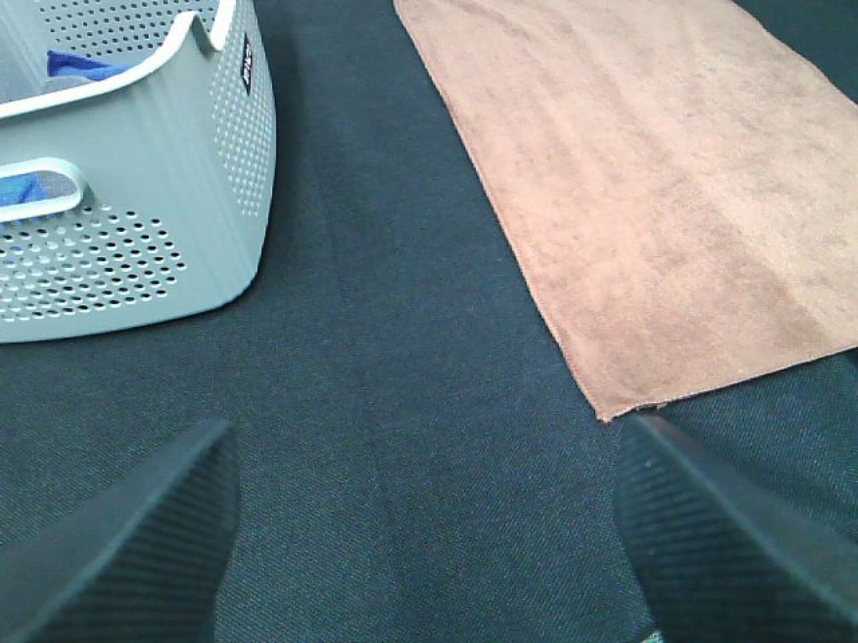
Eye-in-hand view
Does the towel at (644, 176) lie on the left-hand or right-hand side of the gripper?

Right

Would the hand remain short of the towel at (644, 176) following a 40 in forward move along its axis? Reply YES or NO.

NO

